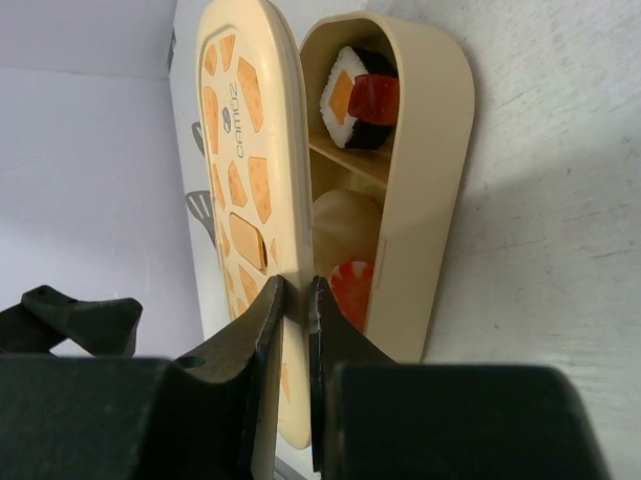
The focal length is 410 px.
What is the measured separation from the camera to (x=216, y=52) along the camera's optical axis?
0.149m

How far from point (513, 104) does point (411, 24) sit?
51mm

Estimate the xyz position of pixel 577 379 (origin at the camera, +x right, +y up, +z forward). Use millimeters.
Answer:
(89, -49, 141)

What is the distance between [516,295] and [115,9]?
0.792m

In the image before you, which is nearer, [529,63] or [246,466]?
[246,466]

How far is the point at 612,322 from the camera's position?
13.0cm

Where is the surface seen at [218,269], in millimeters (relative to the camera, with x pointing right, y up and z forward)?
(-150, -44, 605)

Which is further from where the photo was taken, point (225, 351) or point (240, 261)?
point (240, 261)

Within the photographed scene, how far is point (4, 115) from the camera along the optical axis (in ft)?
2.427

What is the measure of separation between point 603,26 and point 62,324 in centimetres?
37.8

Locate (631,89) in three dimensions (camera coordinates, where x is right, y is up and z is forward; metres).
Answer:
(0.091, 0.044, 0.120)

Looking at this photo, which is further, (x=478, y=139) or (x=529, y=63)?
(x=478, y=139)

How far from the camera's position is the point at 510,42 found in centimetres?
15.3

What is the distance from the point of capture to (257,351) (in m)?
0.084

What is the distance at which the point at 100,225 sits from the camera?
30.24 inches

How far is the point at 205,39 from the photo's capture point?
0.153 meters

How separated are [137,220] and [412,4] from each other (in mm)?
727

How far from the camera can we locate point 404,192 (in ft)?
0.518

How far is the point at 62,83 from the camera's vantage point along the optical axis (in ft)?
2.606

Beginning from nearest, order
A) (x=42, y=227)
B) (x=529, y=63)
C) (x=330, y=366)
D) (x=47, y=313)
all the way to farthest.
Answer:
(x=330, y=366) → (x=529, y=63) → (x=47, y=313) → (x=42, y=227)

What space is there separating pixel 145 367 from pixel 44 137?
0.902 m

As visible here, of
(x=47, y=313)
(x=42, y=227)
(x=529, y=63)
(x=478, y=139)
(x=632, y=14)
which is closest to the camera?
(x=632, y=14)

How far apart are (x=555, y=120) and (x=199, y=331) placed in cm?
76.9
